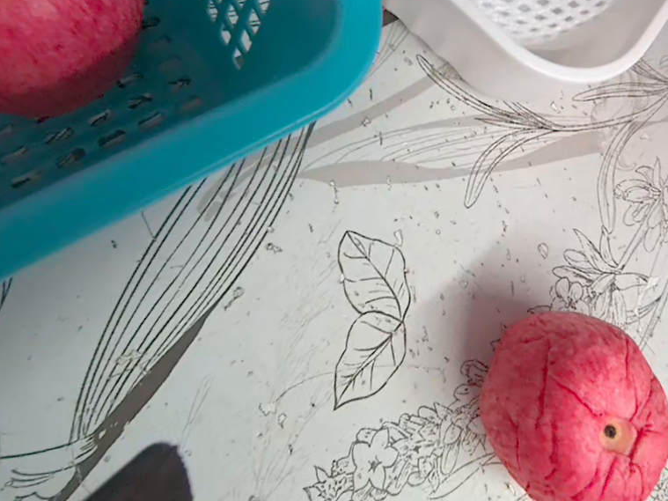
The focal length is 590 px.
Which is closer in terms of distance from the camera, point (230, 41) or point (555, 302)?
point (230, 41)

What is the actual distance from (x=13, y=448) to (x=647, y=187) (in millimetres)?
280

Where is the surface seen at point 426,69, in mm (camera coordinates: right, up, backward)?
(44, 81, -274)

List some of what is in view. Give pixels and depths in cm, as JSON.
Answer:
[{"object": "bare red apple", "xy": [576, 423], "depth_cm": 20.3}]

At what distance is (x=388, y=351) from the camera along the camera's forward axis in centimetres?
25.9

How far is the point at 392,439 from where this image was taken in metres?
0.256

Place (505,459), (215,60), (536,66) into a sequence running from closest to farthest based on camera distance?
(536,66)
(505,459)
(215,60)

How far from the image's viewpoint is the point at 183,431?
24.9 cm

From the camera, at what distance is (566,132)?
0.278m

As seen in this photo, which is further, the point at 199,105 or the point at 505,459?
the point at 199,105

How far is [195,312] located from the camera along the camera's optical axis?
0.253m

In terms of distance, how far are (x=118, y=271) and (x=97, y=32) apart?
86mm

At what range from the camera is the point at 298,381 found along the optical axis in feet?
0.834

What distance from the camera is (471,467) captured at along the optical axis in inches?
10.17

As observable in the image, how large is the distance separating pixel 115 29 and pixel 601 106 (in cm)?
22.1

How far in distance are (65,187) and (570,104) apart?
22.8 cm

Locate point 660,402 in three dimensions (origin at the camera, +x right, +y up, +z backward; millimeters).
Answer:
(120, -54, -208)

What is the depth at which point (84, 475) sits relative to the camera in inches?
9.62
